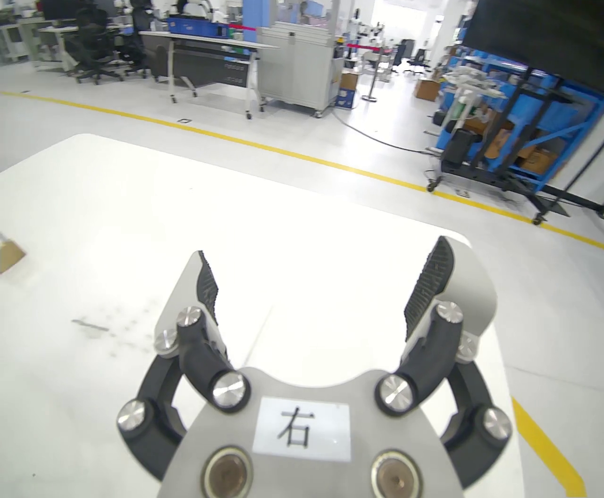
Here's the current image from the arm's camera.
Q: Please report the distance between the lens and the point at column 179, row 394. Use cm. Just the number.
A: 22.4
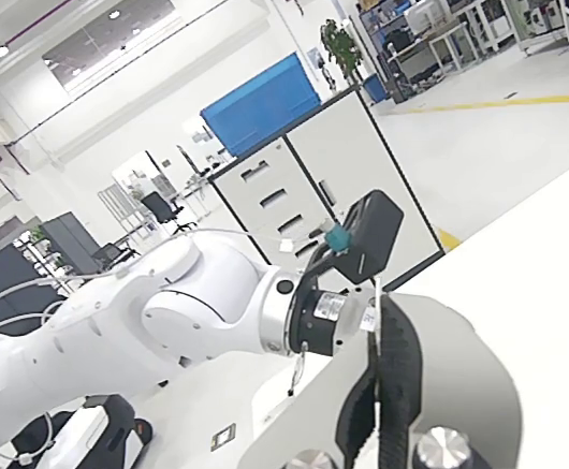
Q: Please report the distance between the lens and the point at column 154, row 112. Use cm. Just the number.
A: 693.8
